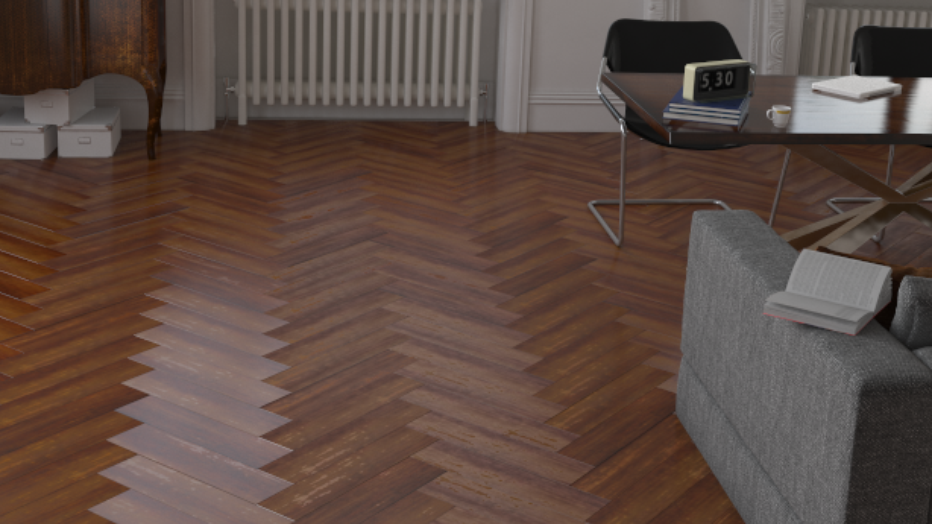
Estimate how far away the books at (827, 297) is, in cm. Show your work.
Edge pixels: (764, 313), (890, 269)
Real span ~ 31.7 cm
Span in pixels = sqrt((890 - 764)**2 + (313 - 269)**2) = 133 px
Focal length ~ 1350 px
Depth = focal length * real span / span in pixels = 1350 * 31.7 / 133 = 321.8 cm
